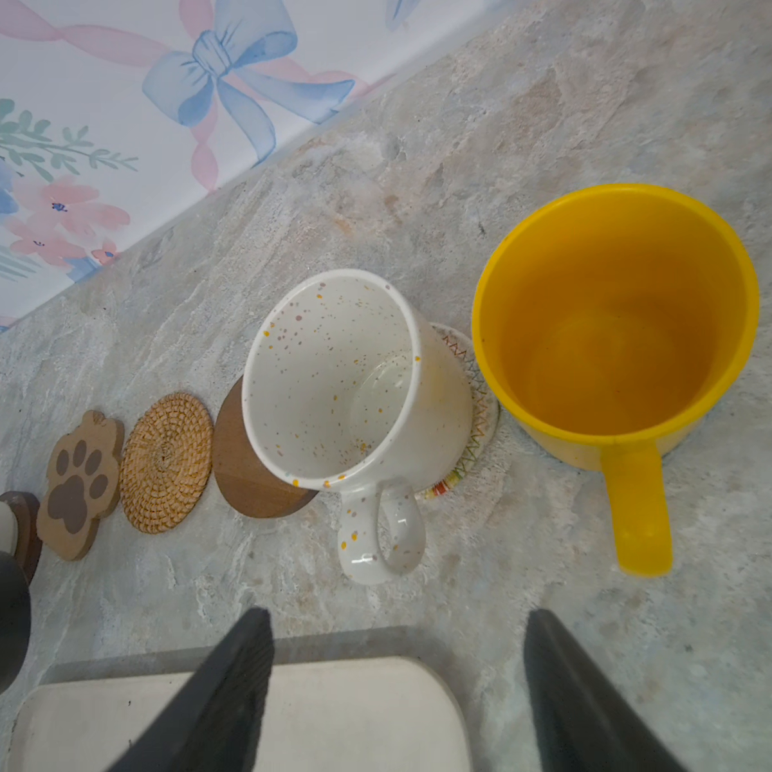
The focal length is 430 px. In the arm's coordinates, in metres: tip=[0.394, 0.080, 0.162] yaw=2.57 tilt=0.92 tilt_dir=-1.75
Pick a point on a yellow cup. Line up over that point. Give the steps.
Yellow cup: at (603, 371)
Going straight down, the gripper lands at: (522, 588)
Offset right in the picture ≈ 0.054 m
Offset up in the picture ≈ 0.095 m
Picture right, in the arm's axes = (cos(yaw), sin(yaw)) = (cos(2.57), sin(2.57)) = (-0.841, 0.541)
Picture up, in the arm's axes = (-sin(yaw), cos(yaw)) = (-0.541, -0.841)
Move = offset right × picture right + offset up × picture up = 0.054 × (-0.841, 0.541) + 0.095 × (-0.541, -0.841) = (-0.097, -0.051) m
New position = tip + move = (0.394, 0.080) + (-0.097, -0.051) = (0.297, 0.029) m
Distance to move = √((-0.097)² + (-0.051)²) = 0.110 m
Lined up before moving (within 0.02 m)? 0.110 ≥ 0.02, so no
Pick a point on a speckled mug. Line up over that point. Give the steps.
Speckled mug: at (354, 387)
Going straight down, the gripper lands at: (522, 588)
Offset right in the picture ≈ -0.086 m
Offset up in the picture ≈ 0.108 m
Picture right, in the arm's axes = (cos(yaw), sin(yaw)) = (cos(2.57), sin(2.57)) = (-0.841, 0.541)
Picture up, in the arm's axes = (-sin(yaw), cos(yaw)) = (-0.541, -0.841)
Move = offset right × picture right + offset up × picture up = -0.086 × (-0.841, 0.541) + 0.108 × (-0.541, -0.841) = (0.014, -0.137) m
New position = tip + move = (0.394, 0.080) + (0.014, -0.137) = (0.408, -0.057) m
Distance to move = √(0.014² + (-0.137)²) = 0.138 m
Lined up before moving (within 0.02 m)? 0.138 ≥ 0.02, so no
